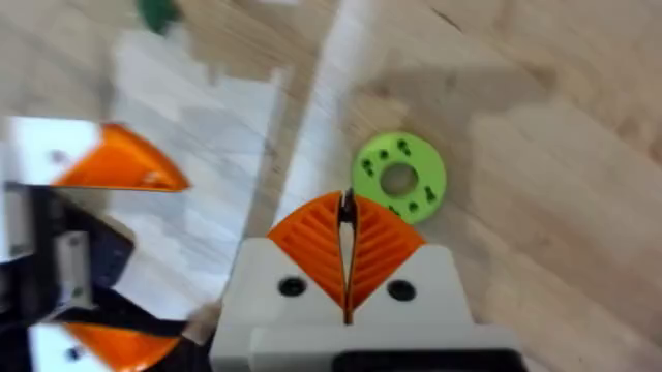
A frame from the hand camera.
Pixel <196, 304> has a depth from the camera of 446 millimetres.
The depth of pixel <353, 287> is 127 millimetres.
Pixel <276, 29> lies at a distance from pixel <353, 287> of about 291 millimetres.
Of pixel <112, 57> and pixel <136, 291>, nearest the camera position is pixel <112, 57>.
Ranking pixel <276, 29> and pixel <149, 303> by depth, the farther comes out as pixel <149, 303>.
